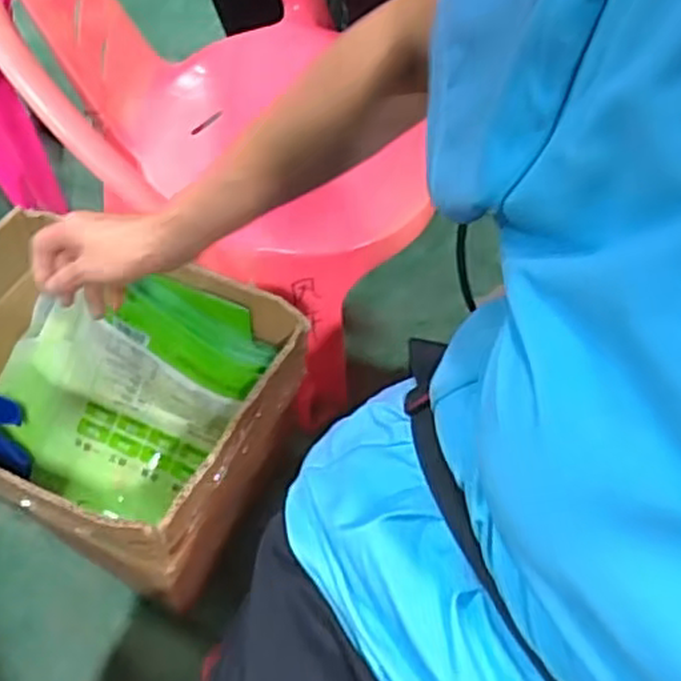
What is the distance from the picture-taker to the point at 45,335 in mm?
835

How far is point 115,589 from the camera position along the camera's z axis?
2.776ft

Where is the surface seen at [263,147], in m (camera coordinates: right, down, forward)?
(-0.050, -0.124, 0.464)

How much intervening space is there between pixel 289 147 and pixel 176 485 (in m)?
0.535

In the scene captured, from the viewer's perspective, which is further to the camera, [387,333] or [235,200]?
[387,333]

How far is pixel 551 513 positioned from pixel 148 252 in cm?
35.5

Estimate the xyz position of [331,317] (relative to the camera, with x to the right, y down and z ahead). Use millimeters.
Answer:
(-14, -28, 839)

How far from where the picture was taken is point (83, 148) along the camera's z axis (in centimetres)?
59.3

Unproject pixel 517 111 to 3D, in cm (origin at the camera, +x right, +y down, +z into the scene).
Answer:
(5.9, -7.8, 25.5)

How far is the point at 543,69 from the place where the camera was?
9.39 inches

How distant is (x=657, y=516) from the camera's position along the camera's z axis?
0.713 feet

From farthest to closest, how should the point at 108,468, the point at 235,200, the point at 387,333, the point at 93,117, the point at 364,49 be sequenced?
the point at 387,333 → the point at 108,468 → the point at 93,117 → the point at 235,200 → the point at 364,49

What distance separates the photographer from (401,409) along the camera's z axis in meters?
0.450

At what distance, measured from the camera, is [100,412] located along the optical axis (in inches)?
34.39

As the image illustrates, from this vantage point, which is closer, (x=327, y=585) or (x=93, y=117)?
(x=327, y=585)

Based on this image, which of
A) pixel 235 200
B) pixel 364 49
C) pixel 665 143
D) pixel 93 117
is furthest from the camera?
pixel 93 117

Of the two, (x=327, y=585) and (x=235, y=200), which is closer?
(x=327, y=585)

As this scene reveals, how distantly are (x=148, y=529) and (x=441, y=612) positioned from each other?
0.275 metres

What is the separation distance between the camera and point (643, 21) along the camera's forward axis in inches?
7.93

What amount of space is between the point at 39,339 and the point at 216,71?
1.259ft

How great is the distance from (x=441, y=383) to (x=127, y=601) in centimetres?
59.5

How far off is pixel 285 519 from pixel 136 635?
1.533 feet

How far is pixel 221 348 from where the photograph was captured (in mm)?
743
